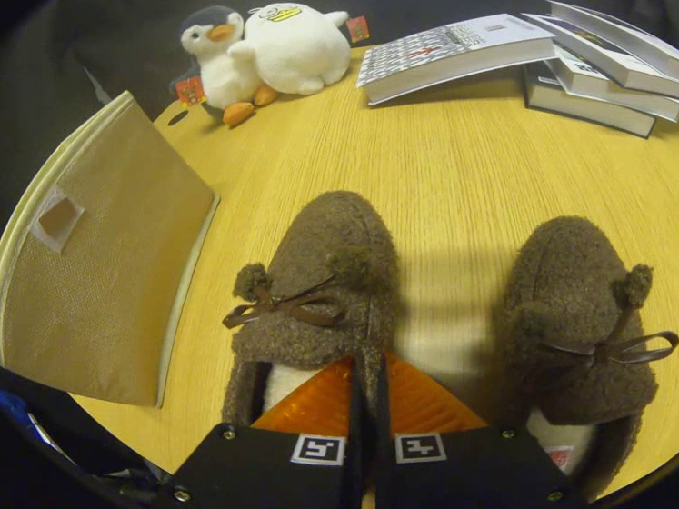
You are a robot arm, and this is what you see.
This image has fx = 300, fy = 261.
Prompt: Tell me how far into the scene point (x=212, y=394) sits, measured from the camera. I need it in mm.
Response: Approximately 205 millimetres

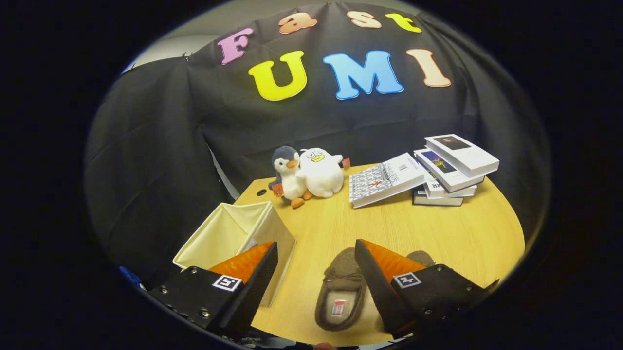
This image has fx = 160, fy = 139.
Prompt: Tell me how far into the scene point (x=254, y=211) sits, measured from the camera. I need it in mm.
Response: Approximately 358 millimetres

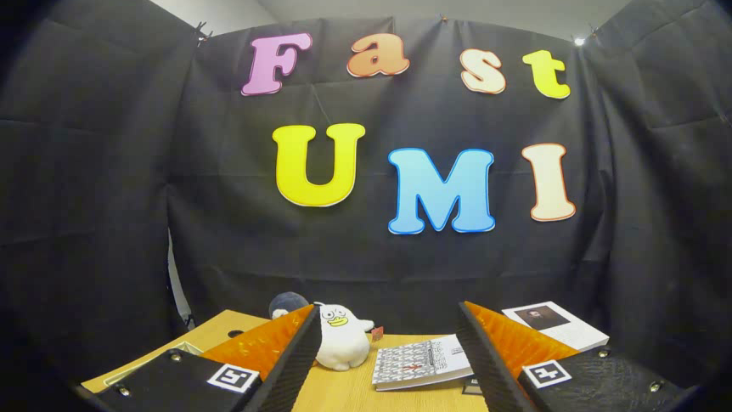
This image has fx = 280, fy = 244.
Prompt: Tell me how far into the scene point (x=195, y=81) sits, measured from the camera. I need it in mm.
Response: Approximately 915 millimetres

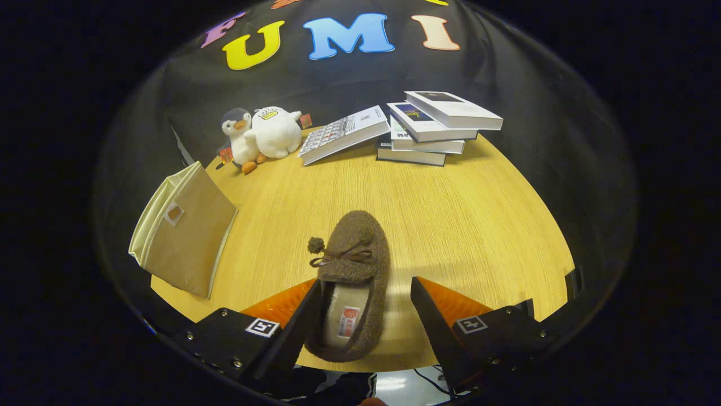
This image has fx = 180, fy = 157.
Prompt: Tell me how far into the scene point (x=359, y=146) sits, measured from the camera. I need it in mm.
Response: Approximately 472 millimetres

